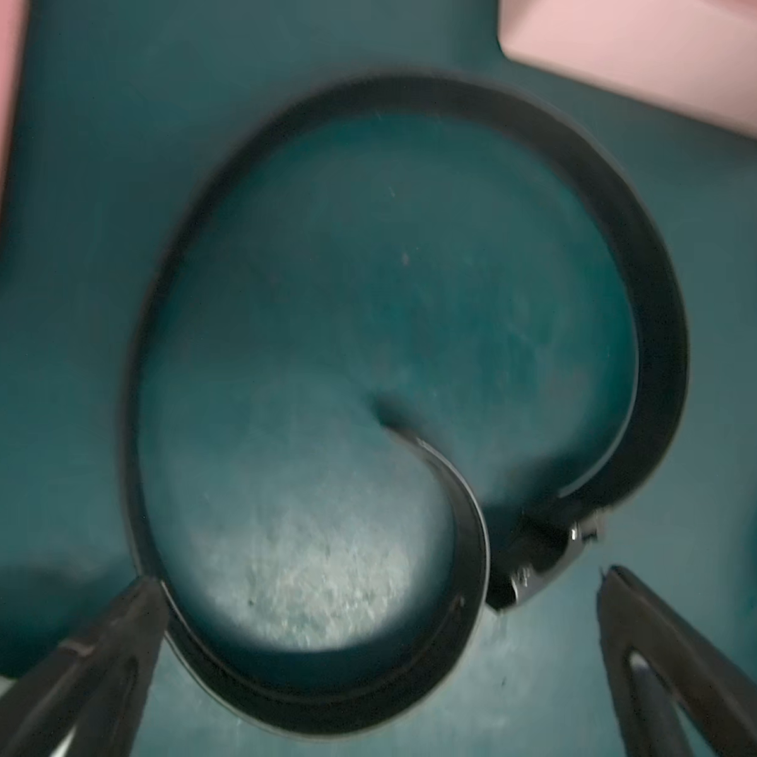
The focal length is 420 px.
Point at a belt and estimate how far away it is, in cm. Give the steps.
Position in the image: (554, 529)
Opposite edges: (194, 198), (551, 578)
Span in pixels = sqrt((551 - 194)^2 + (578 - 198)^2) = 521 px
Actual span: about 25.3 cm
Distance from the camera = focal length * actual span / span in pixels = 420 * 25.3 / 521 = 20.4 cm
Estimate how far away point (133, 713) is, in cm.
8.3
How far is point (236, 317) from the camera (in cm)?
22.0
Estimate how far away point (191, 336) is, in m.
0.21
